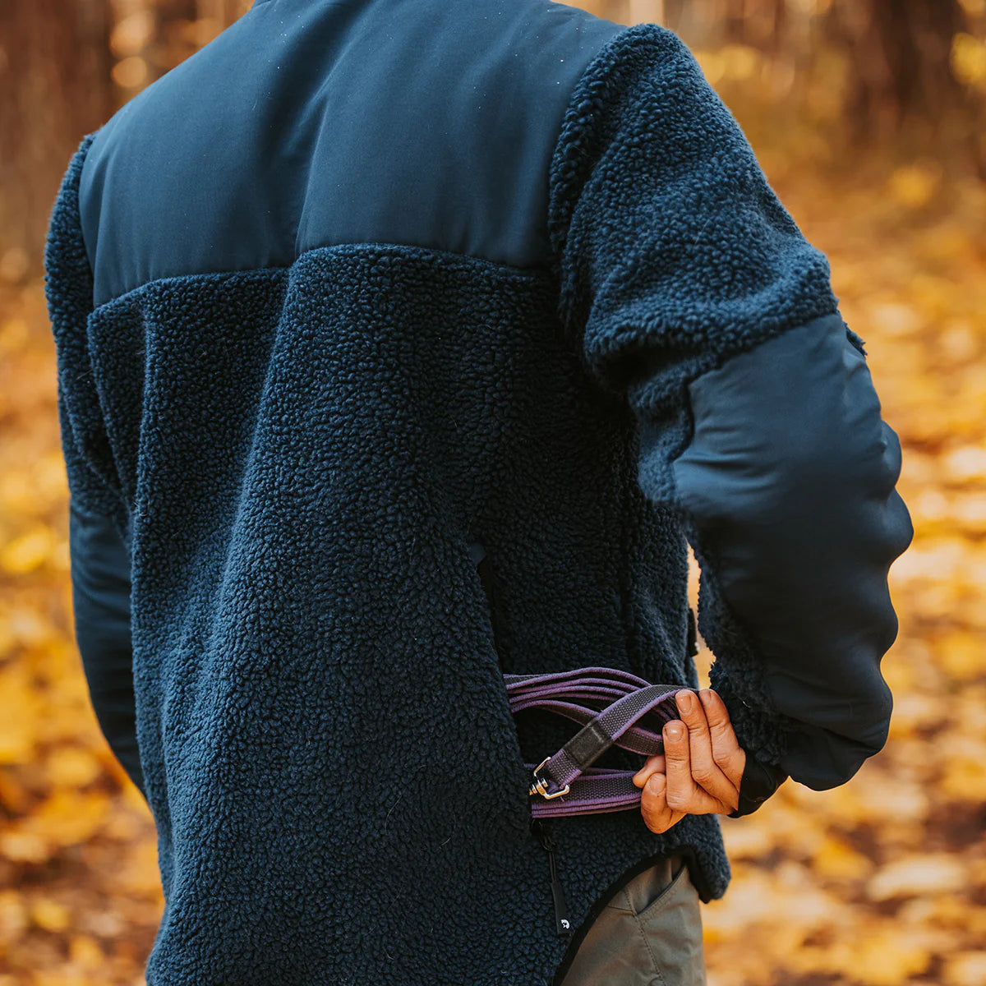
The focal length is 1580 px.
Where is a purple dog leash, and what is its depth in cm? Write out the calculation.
Position in the image: (596, 734)
Endpoints: (556, 813), (621, 671)
Size in the image = sqrt((621 - 556)^2 + (813 - 671)^2) = 156 px
True size: about 9.5 cm
Depth = focal length * true size / size in the image = 1580 * 9.5 / 156 = 96.2 cm
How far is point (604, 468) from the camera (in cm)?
96.0
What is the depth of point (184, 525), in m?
1.00
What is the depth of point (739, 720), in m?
0.98
